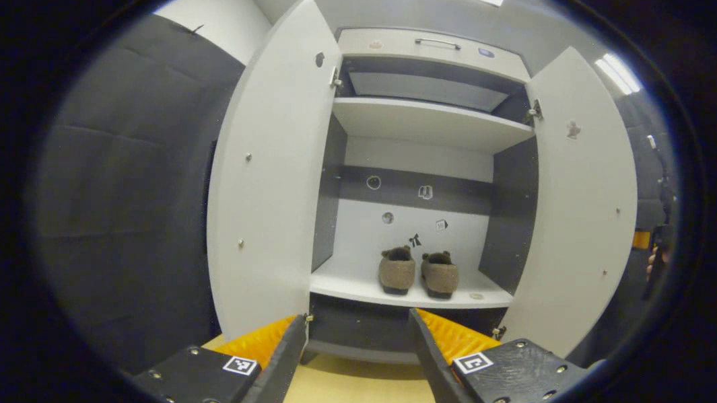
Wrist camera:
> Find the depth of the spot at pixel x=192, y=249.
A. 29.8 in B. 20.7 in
A
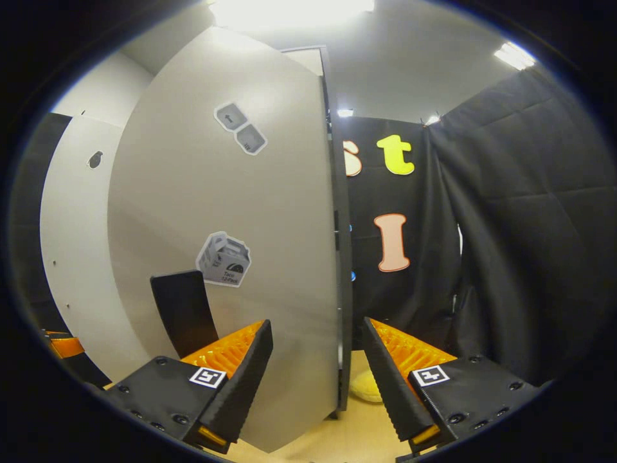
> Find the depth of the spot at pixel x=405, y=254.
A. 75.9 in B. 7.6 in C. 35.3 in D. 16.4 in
C
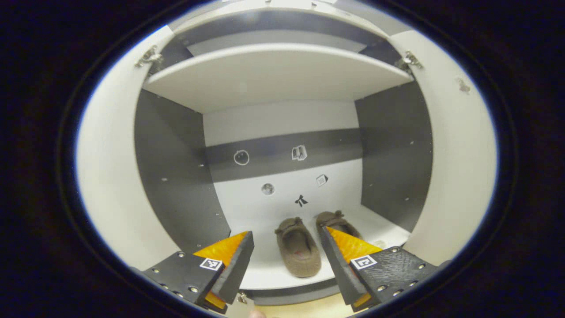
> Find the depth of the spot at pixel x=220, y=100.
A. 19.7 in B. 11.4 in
B
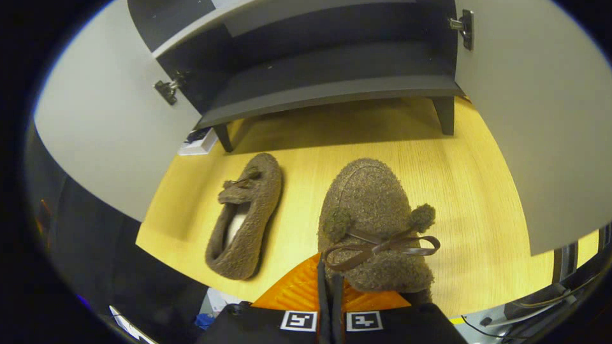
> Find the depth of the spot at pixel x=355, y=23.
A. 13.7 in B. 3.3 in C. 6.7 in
A
